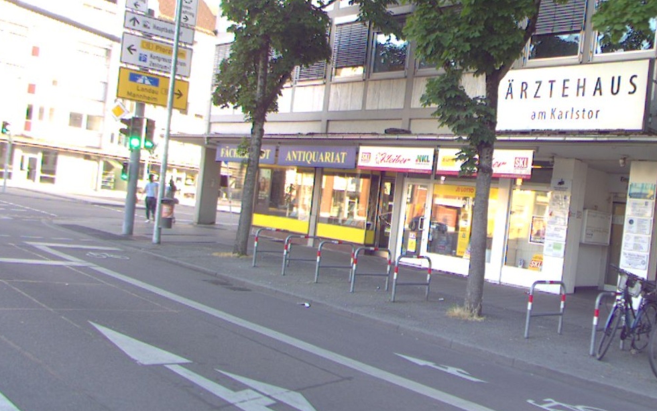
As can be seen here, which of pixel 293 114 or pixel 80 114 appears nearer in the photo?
pixel 293 114

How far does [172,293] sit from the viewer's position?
1059 centimetres

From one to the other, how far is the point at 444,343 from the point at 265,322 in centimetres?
240

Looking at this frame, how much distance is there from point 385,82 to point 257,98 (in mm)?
4392

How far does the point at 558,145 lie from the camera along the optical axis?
40.2 ft

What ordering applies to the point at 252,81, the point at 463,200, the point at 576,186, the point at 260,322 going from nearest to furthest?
the point at 260,322 < the point at 576,186 < the point at 463,200 < the point at 252,81

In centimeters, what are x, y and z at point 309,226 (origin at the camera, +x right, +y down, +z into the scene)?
(-54, 64, 2112)

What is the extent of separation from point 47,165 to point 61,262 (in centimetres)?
5974

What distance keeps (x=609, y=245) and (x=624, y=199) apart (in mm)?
1184

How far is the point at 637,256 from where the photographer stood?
1249 cm

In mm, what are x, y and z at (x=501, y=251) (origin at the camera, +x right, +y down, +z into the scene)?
(4101, 1049, 15229)

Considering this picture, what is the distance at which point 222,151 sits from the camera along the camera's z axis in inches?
879

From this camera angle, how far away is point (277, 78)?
1611 cm

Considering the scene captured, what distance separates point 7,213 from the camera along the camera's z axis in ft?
78.7

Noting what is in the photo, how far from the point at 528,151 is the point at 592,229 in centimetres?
302

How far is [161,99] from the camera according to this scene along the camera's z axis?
19794 millimetres

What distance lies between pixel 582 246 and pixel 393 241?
525 centimetres

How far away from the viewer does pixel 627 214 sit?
15.2 metres

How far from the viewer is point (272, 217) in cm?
2277

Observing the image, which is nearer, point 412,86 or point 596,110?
point 596,110

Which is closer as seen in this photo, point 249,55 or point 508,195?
point 508,195

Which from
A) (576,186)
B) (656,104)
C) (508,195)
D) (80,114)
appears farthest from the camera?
(80,114)

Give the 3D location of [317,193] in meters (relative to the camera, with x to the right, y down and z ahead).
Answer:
(-0.28, -0.37, 20.90)
